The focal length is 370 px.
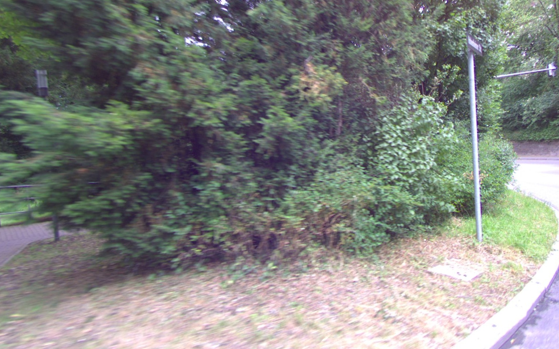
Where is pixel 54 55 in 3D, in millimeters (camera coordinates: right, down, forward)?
(-2323, -1185, 3882)

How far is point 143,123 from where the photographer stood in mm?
3310

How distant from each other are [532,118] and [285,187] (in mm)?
40412

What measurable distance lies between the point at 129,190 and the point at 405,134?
12.4 feet

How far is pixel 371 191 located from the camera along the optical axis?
15.9 feet

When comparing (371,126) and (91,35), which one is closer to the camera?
(91,35)

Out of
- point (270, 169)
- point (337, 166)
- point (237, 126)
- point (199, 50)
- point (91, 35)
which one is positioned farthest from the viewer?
point (337, 166)

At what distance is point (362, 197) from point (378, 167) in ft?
3.17

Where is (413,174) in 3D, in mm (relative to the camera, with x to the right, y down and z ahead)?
(1922, -6, 5154)

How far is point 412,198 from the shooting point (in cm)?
473

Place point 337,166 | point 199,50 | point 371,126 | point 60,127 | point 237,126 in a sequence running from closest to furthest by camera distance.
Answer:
1. point 60,127
2. point 199,50
3. point 237,126
4. point 337,166
5. point 371,126

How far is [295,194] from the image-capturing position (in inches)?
171

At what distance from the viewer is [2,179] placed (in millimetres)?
3515

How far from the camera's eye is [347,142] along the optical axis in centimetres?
517

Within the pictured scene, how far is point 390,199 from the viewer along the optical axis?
492 cm

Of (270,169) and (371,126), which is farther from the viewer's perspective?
(371,126)

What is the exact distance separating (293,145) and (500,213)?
579 cm

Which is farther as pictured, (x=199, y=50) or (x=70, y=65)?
(x=70, y=65)

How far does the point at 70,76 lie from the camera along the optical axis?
484cm

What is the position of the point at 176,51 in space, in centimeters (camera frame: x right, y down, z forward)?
(-92, -106, 328)

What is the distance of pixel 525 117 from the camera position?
37.9 meters

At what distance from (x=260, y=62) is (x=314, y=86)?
803 millimetres

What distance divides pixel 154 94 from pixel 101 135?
2.08 feet
